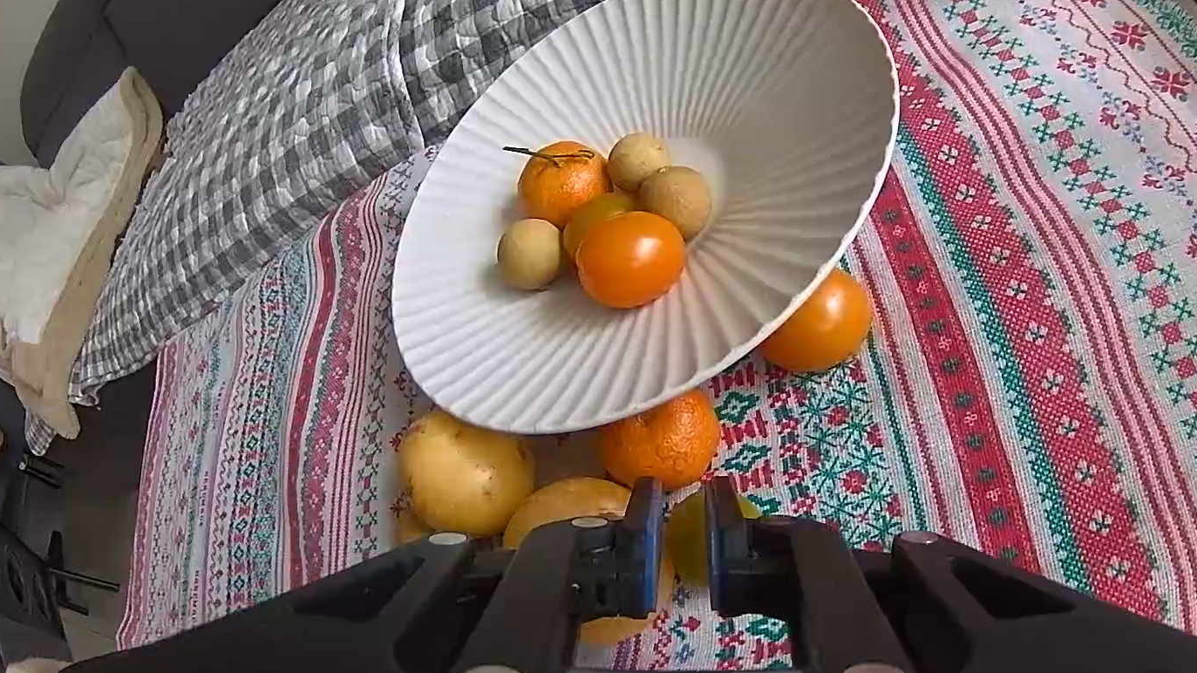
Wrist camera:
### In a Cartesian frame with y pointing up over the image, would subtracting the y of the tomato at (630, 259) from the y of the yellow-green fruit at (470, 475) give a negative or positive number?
negative

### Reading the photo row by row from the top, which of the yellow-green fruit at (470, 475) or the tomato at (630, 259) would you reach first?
the tomato

